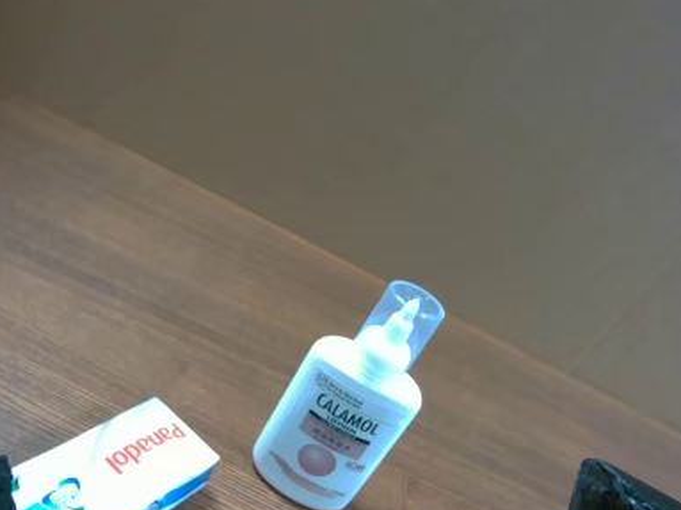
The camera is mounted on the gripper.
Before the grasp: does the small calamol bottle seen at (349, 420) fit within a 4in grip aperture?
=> Yes.
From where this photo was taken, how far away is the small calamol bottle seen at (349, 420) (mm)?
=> 289
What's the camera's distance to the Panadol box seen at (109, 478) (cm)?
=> 25.1
